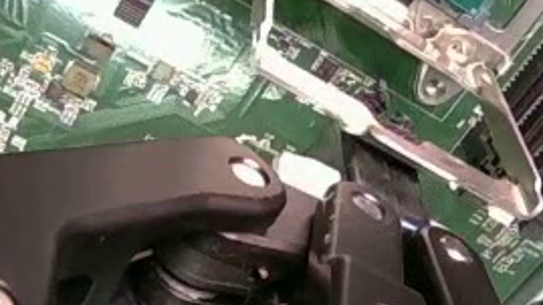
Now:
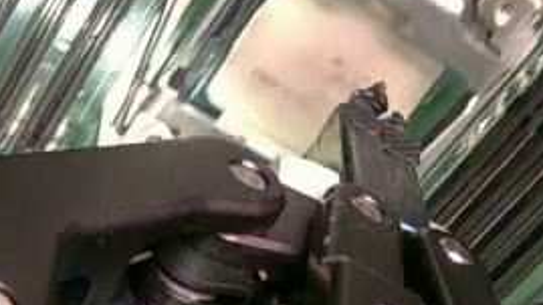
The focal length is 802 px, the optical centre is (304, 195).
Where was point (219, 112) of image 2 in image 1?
out of view
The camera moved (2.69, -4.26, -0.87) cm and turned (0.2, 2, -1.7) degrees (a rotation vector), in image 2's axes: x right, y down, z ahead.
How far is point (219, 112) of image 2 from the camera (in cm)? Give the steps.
Same point in image 1: out of view, so can't triangulate
Depth ≈ 18.3 cm
